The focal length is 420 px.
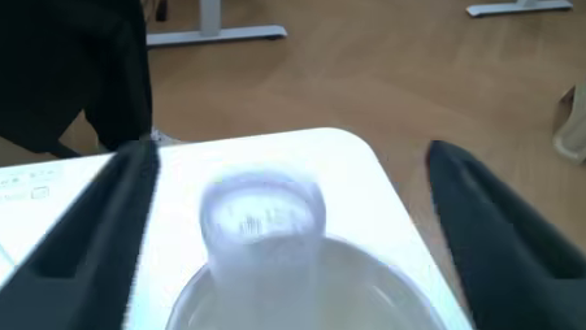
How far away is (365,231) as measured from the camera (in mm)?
246

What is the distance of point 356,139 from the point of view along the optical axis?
29.6 centimetres

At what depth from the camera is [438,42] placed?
5.724ft

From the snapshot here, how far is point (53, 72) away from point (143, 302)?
0.654 m

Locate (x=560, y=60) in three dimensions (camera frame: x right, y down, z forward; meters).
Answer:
(1.071, -0.419, 1.774)

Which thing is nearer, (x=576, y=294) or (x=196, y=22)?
(x=576, y=294)

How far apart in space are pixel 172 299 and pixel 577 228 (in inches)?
51.34

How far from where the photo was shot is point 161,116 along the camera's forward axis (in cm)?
127.0

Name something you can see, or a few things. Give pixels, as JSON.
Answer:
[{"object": "clear tube", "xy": [263, 238]}]

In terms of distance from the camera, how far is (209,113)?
1.300 metres

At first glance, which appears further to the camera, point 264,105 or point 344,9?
point 344,9

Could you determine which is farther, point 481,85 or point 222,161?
point 481,85

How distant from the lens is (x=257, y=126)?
1.289m

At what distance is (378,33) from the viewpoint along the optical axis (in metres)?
1.734

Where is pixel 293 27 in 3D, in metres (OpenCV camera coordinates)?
(-0.003, -0.541, 1.680)

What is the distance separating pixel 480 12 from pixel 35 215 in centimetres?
206.0

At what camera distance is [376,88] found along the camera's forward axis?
1492 mm

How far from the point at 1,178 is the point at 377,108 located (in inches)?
50.64
